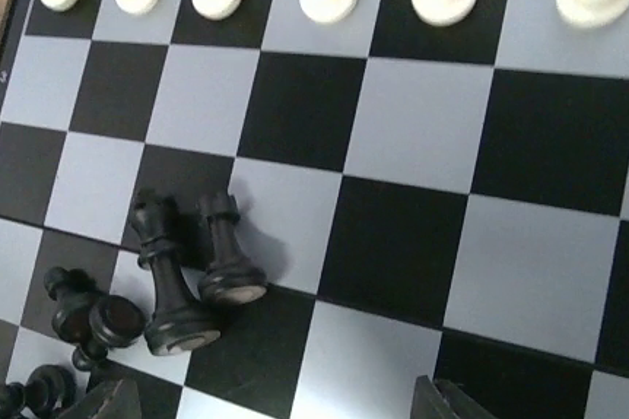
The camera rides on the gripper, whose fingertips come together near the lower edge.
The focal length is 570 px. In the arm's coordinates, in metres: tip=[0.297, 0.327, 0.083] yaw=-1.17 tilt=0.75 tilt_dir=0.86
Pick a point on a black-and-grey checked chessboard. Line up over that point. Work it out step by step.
Black-and-grey checked chessboard: pixel (488, 202)
Where the gripper would land: (349, 390)
Gap right in the image ≈ 0.035 m
Gap up in the image ≈ 0.044 m
Image right, in the arm's axes = (cos(yaw), sin(yaw)) = (cos(-1.17), sin(-1.17)) = (0.390, -0.921)
Image up, in the arm's axes = (-sin(yaw), cos(yaw)) = (0.921, 0.390)
Move = gap right × image right + gap up × image up = 0.035 × (0.390, -0.921) + 0.044 × (0.921, 0.390) = (0.054, -0.015) m
Target = tip + move = (0.297, 0.327) + (0.054, -0.015) = (0.351, 0.312) m
Length of the move = √(0.054² + (-0.015)²) = 0.056 m
Lined up already (within 0.02 m)? 0.056 ≥ 0.02, so no
